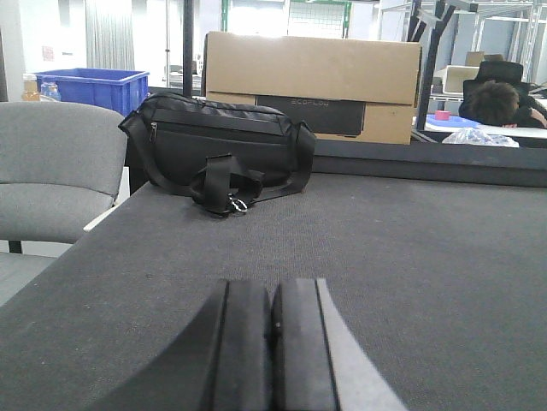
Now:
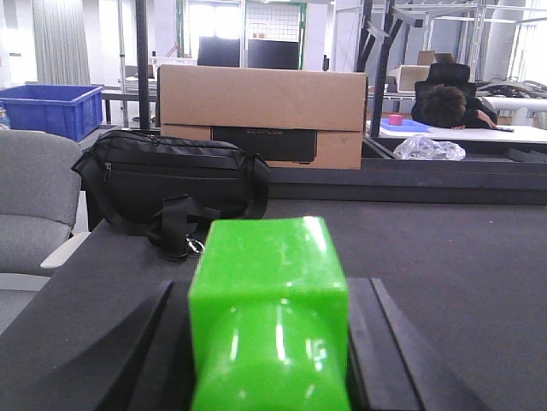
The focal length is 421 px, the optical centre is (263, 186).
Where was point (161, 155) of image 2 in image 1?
[207, 116]
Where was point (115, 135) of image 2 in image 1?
[162, 95]
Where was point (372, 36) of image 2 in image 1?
[422, 22]
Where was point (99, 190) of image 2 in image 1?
[144, 149]
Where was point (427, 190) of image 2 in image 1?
[482, 170]
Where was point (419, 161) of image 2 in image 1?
[472, 145]
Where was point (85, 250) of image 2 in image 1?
[128, 205]
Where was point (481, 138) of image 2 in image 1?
[536, 136]
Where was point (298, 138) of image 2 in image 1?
[345, 110]
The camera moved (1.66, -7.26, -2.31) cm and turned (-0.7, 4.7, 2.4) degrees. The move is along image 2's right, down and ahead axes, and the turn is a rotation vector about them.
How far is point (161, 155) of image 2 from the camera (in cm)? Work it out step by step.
Match in image 1: (207, 116)
Lens distortion: small
Corrected for the turn = (207, 116) rotated by (0.7, -4.7, -2.4) degrees = (168, 113)
Shift in y = 113 − 155 = -42 px
Pixels from centre = 113 − 186 = -73 px
Depth = (focal length × move down − pixels from centre × move ahead) / shift = (421 × (-7.26) − (-73) × (-2.31)) / (-42) = (-3056.46 − 168.63) / (-42) = -3225.09 / (-42) = 76.8 cm
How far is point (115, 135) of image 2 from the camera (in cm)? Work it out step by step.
Match in image 1: (162, 95)
Lens distortion: small
Corrected for the turn = (162, 95) rotated by (0.7, -4.7, -2.4) degrees = (120, 93)
Shift in y = 93 − 135 = -42 px
Pixels from centre = 93 − 186 = -93 px
Depth = (focal length × move down − pixels from centre × move ahead) / shift = (421 × (-7.26) − (-93) × (-2.31)) / (-42) = (-3056.46 − 214.83) / (-42) = -3271.29 / (-42) = 77.9 cm
